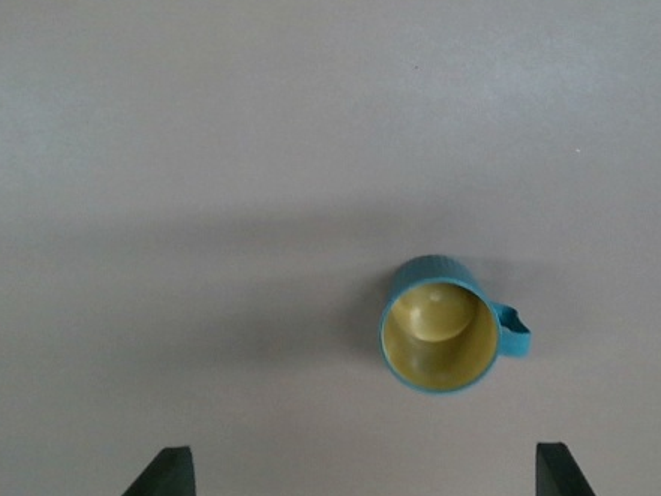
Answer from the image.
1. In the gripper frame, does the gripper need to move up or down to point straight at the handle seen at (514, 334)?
Down.
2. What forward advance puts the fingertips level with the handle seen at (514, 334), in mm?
~229 mm.
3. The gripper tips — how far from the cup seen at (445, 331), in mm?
~314 mm.
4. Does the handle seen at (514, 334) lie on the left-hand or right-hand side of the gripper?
Right.
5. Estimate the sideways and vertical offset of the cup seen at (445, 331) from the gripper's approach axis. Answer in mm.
Right by 48 mm and down by 48 mm.
